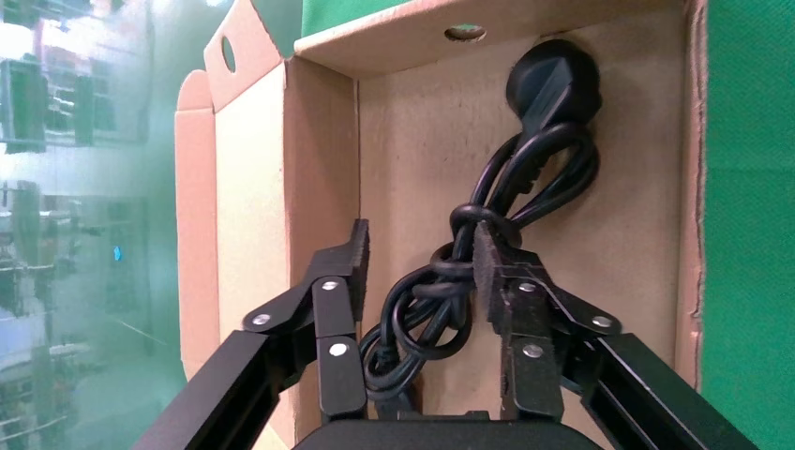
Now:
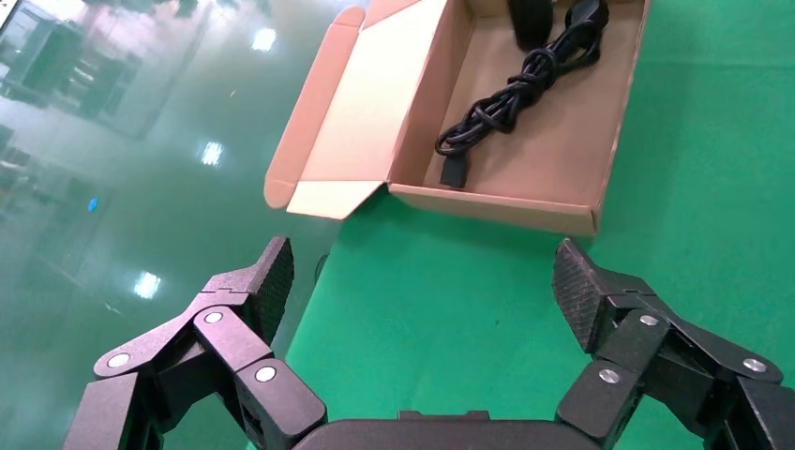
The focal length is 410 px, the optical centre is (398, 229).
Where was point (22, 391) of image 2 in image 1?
out of view
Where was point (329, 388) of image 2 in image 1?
out of view
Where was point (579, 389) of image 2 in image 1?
on the gripper
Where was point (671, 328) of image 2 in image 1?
on the gripper
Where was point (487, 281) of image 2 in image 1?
out of view
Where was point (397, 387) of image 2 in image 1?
out of view
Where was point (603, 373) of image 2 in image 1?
on the gripper
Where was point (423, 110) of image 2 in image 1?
hidden
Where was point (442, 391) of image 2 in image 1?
out of view
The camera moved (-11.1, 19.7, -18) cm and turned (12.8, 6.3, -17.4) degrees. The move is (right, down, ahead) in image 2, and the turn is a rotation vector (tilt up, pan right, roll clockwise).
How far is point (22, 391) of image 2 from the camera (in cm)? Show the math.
In image 1: out of view, so can't triangulate
Depth by eye ≈ 65.0 cm
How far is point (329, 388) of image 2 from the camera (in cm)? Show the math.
In image 1: out of view, so can't triangulate
Depth by eye ≈ 39.8 cm
